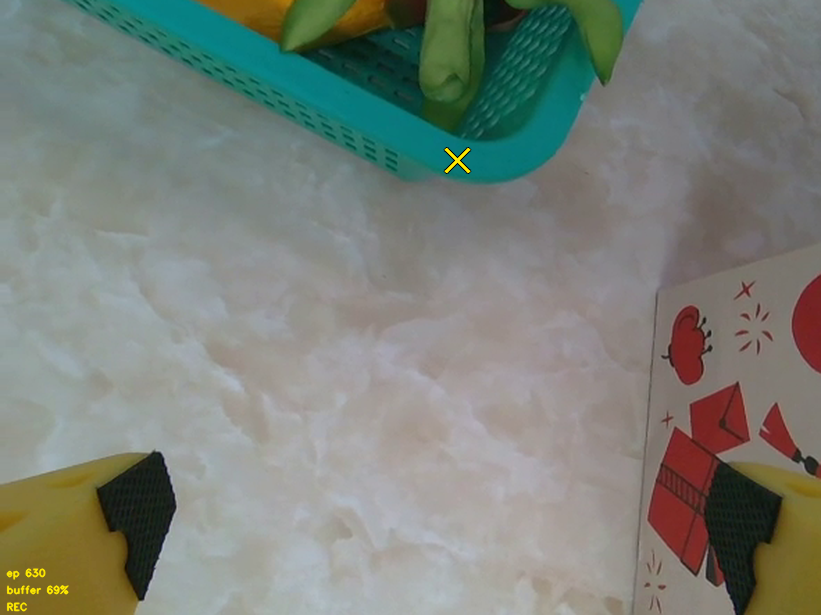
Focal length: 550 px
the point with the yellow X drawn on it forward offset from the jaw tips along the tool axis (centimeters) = 10
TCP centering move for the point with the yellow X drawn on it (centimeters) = right by 1, up by 3
